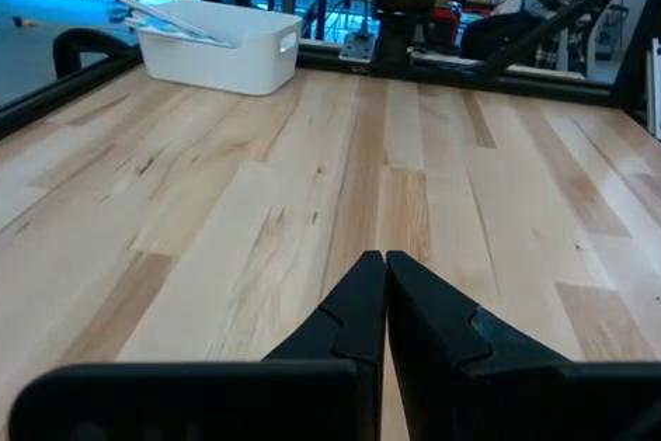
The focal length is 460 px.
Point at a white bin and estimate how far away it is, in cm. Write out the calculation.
Position in the image: (246, 69)
Edge pixels: (137, 32), (295, 59)
Apparent size = sqrt((295 - 137)**2 + (59 - 32)**2) = 160 px
Actual size ~ 20.5 cm
Distance = focal length * actual size / apparent size = 460 * 20.5 / 160 = 58.9 cm
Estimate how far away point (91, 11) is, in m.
3.726
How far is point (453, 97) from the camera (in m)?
0.665
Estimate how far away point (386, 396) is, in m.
0.238
